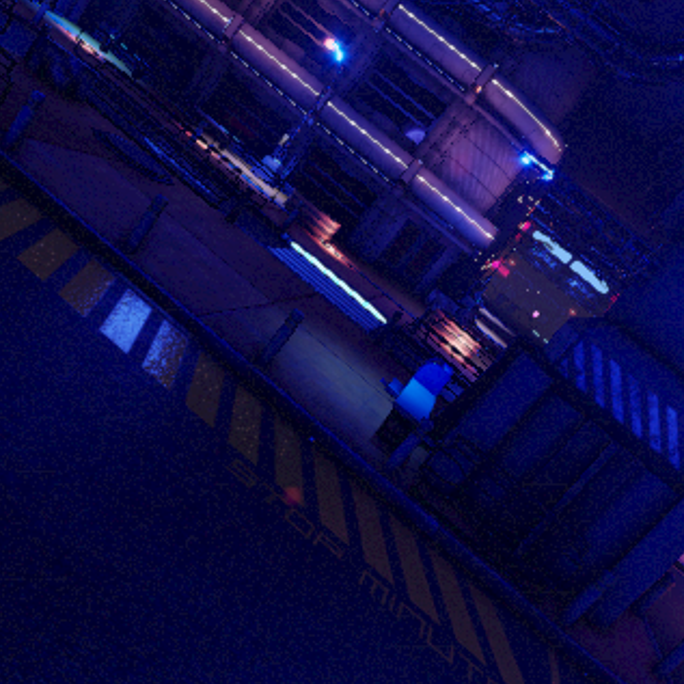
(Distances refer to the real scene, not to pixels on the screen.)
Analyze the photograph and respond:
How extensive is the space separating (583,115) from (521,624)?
31257mm

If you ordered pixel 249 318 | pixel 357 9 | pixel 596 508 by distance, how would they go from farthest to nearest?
pixel 357 9 → pixel 249 318 → pixel 596 508

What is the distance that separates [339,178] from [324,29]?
20.6 ft

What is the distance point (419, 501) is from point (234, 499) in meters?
3.92

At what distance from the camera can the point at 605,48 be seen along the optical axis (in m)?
20.2

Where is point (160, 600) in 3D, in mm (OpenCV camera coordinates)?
(-1474, 2123, 5665)

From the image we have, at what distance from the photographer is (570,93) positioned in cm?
2933

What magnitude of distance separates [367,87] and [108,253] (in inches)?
852

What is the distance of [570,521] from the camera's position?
11324mm

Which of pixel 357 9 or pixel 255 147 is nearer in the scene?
pixel 357 9

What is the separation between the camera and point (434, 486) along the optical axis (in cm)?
1063

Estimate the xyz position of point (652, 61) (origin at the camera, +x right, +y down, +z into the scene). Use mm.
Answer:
(9063, -8142, 19929)

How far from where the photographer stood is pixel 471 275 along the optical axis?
37350mm

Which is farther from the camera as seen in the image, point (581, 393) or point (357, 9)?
point (357, 9)

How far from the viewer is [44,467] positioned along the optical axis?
240 inches

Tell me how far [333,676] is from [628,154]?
34.5 m

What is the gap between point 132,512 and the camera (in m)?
6.37

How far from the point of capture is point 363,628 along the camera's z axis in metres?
7.22

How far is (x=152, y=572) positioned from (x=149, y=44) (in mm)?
30977

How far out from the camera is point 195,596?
5.97 meters

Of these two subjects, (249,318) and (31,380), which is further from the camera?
(249,318)

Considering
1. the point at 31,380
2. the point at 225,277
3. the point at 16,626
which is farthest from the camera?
the point at 225,277

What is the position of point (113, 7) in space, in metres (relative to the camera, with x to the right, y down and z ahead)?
(-10.20, -14.97, 31.61)
